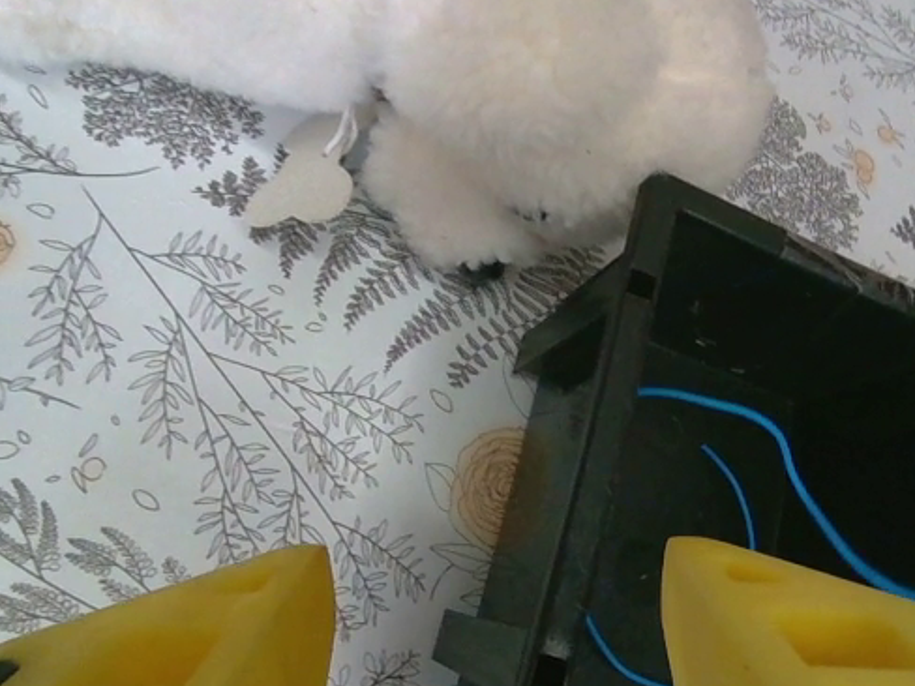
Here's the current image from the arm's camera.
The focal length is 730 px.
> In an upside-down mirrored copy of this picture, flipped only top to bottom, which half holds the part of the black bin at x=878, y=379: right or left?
Right
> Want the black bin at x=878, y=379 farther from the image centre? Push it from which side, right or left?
Left
